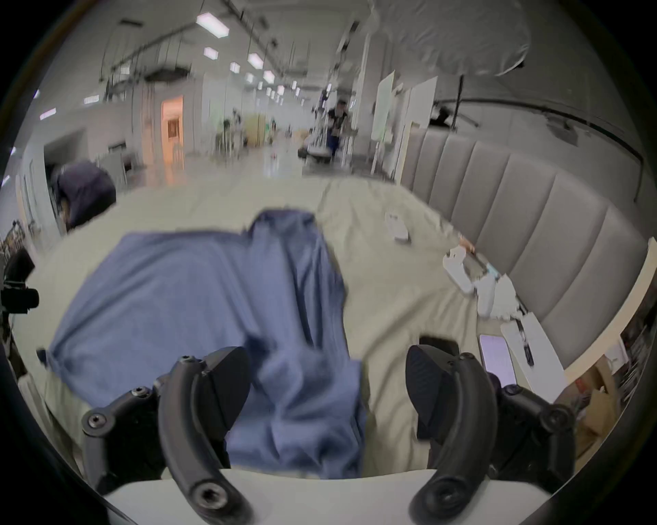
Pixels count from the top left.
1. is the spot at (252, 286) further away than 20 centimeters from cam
yep
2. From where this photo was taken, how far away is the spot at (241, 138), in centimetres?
493.1 centimeters
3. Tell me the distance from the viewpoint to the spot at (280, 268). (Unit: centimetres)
34.9 centimeters
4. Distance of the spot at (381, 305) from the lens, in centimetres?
32.2 centimeters
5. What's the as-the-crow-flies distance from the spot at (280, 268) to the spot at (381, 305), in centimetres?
19.0 centimeters
